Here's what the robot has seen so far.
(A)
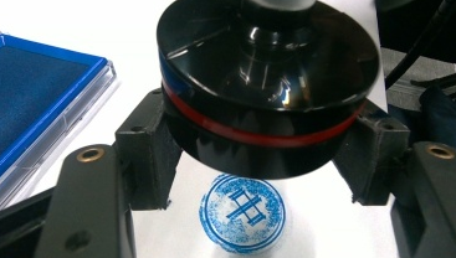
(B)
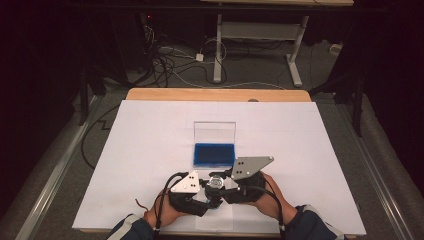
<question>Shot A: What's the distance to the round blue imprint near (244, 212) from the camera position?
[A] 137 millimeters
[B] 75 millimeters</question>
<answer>A</answer>
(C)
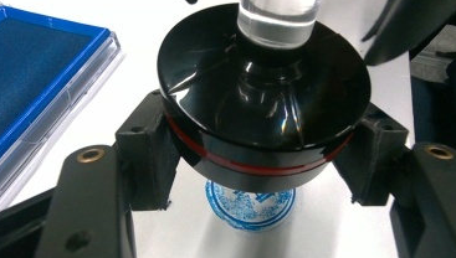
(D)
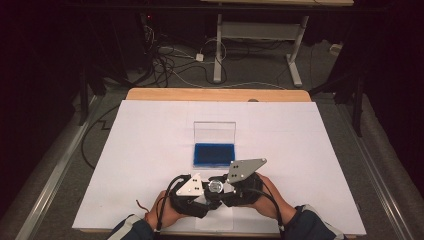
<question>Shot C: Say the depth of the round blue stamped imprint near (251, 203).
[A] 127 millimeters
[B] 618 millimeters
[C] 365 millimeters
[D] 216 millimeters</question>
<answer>A</answer>
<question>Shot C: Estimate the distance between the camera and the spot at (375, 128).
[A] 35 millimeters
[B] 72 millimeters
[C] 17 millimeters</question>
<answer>B</answer>
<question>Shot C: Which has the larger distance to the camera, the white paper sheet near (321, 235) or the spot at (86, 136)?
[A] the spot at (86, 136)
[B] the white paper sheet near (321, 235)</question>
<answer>A</answer>
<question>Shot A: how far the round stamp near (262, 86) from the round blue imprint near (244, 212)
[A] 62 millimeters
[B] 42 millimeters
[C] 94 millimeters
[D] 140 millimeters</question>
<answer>C</answer>
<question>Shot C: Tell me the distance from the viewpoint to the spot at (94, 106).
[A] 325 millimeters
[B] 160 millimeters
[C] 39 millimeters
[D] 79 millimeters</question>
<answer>B</answer>
